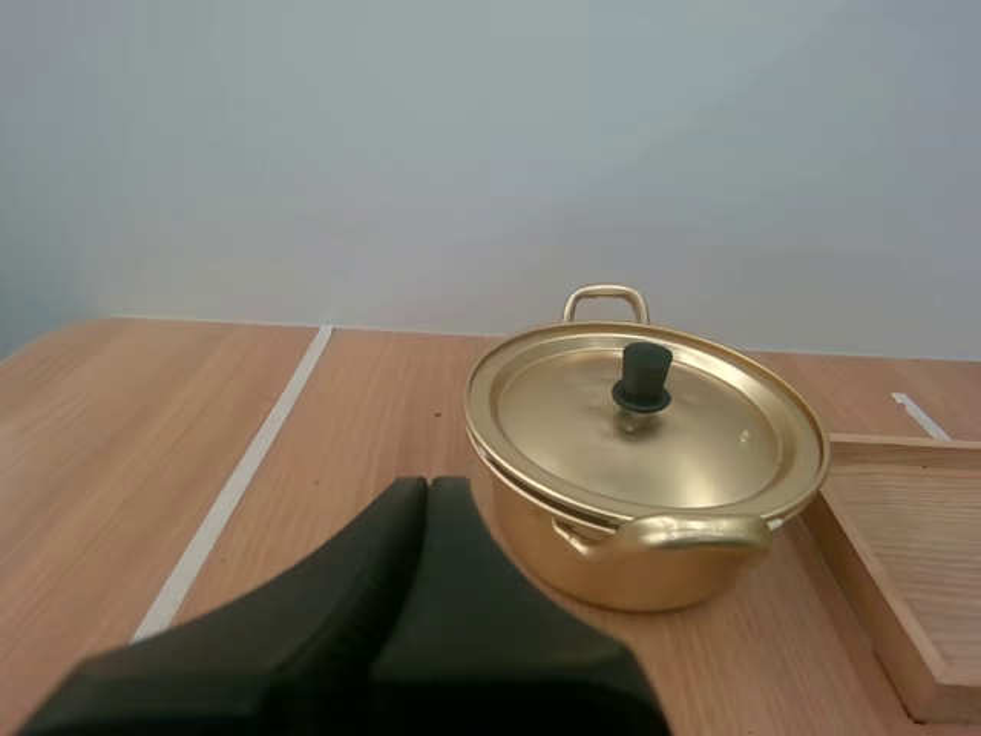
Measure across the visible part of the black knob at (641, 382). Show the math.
True size ≈ 3.4 cm
Opposite edges: (640, 413), (643, 342)
Size in the image = sqrt((643 - 640)^2 + (413 - 342)^2) = 71 px
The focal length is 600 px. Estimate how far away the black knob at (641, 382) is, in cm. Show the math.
Depth = focal length * true size / size in the image = 600 * 3.4 / 71 = 28.7 cm
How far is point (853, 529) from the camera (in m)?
0.291
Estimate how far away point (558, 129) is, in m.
0.418
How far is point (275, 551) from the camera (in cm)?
29.2
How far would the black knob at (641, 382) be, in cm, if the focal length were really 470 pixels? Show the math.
Depth = focal length * true size / size in the image = 470 * 3.4 / 71 = 22.5 cm
